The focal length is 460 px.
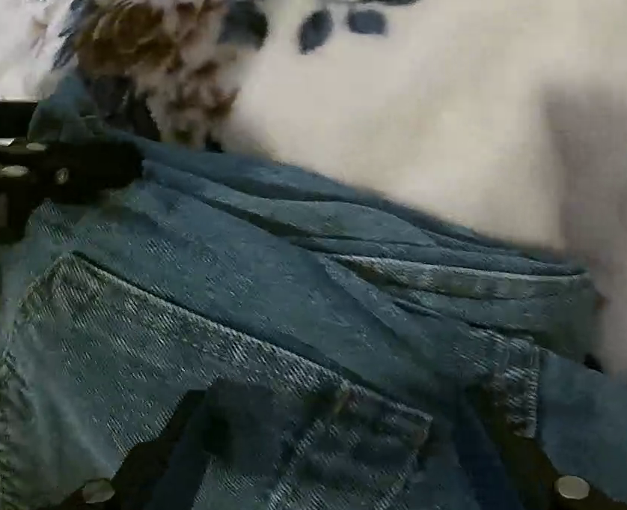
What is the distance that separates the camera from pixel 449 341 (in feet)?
0.356

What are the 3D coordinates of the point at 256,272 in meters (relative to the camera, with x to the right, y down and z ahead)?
(-0.015, 0.005, 0.123)

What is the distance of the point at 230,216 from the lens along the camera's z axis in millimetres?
128

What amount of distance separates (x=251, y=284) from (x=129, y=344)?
0.140 feet

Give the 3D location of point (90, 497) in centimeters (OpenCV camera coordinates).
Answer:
(-4.2, 4.4, 7.0)

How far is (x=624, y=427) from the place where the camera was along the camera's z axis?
0.297 ft

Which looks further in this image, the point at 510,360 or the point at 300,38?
the point at 300,38

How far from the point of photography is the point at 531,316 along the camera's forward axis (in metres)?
0.105

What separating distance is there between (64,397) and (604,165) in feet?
0.591

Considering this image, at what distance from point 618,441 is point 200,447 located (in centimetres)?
10.7

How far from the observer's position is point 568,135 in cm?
11.4

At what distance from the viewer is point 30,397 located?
137mm

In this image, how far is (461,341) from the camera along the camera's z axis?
10.8 centimetres

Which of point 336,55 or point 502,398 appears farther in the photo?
point 336,55

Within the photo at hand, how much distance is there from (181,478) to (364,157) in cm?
9.9

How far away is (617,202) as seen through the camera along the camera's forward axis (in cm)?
10.8
